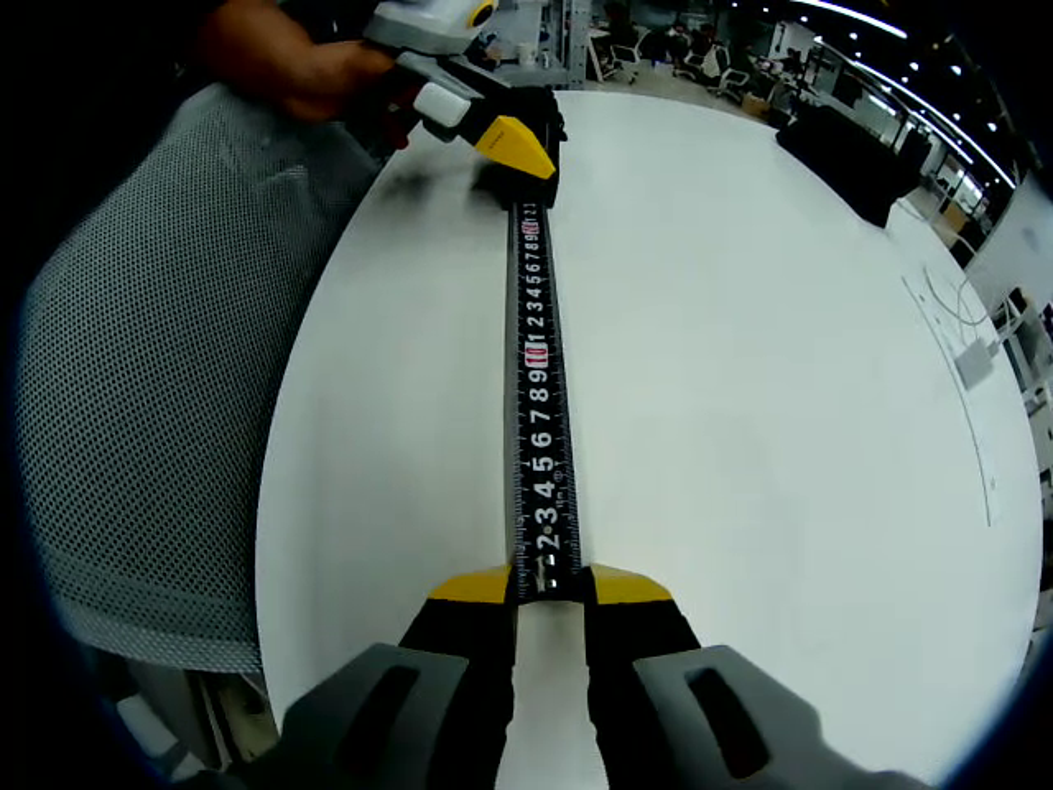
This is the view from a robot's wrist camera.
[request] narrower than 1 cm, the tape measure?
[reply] nope
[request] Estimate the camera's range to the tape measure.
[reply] 12.5 cm
